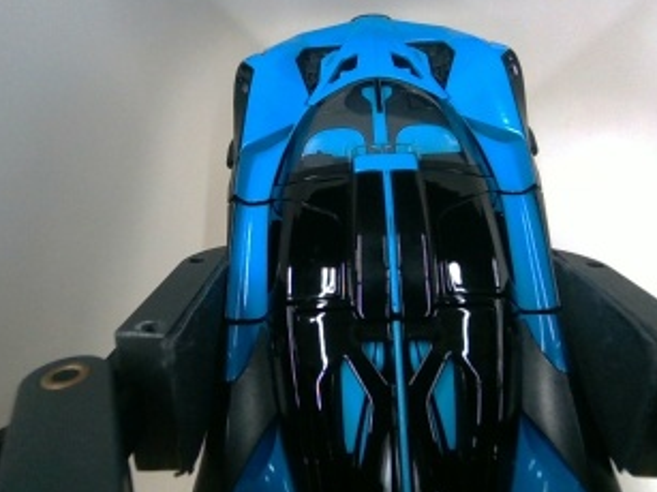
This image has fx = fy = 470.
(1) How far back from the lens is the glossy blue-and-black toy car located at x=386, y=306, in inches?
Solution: Approx. 2.7 inches.
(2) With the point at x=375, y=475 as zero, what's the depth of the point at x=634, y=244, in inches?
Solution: Approx. 4.7 inches.
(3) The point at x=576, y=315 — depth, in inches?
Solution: Approx. 2.9 inches.
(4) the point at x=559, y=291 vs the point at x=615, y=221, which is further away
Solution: The point at x=615, y=221.
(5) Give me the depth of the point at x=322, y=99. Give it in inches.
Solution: Approx. 3.4 inches.
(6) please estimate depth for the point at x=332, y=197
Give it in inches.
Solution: Approx. 3.0 inches.
